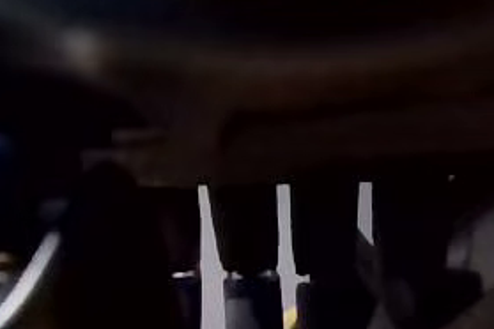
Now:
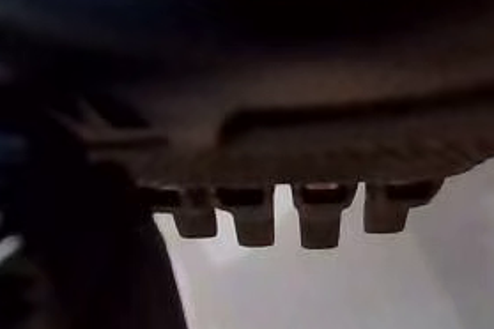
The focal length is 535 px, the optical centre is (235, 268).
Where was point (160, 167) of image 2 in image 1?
on the gripper
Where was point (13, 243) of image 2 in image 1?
moved
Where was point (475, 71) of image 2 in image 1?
on the gripper
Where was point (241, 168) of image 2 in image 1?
on the gripper
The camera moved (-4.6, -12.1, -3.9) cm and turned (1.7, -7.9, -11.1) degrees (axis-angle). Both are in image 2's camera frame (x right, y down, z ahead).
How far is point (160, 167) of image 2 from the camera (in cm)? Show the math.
In image 1: it moves with the camera, so can't triangulate
Depth by eye ≈ 6.5 cm
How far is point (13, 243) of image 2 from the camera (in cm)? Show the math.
In image 1: it moved, so can't triangulate
Depth by eye ≈ 5.2 cm
